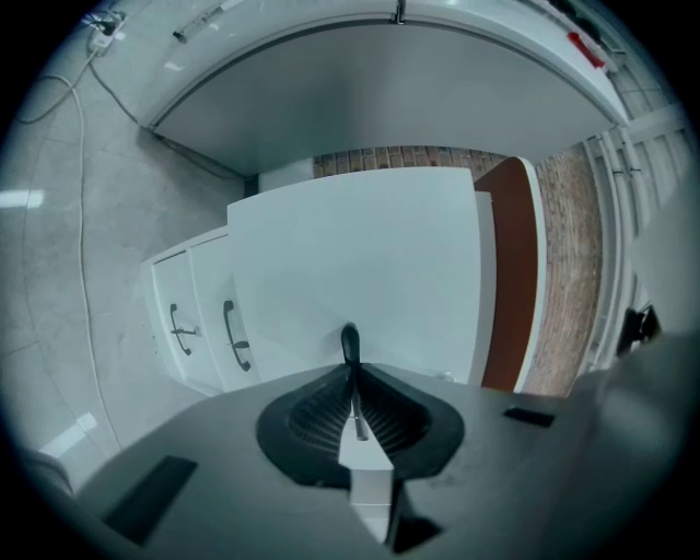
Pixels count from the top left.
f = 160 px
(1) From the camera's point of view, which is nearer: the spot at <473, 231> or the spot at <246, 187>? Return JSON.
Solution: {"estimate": "spot at <473, 231>"}
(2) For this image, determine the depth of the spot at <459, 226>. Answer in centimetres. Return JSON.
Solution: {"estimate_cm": 10.8}
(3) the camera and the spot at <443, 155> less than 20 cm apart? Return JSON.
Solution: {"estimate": false}
